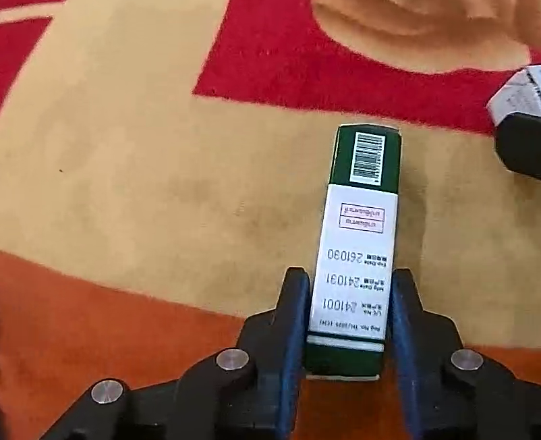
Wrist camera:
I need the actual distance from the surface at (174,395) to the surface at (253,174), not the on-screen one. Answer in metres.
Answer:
About 0.09 m.
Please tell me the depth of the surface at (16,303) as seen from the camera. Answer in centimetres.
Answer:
About 14 cm.
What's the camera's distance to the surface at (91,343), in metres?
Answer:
About 0.13 m.
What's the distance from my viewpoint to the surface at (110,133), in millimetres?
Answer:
About 157 mm.
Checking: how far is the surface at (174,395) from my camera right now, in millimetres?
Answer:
About 79 mm.
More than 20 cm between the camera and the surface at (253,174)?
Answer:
No.
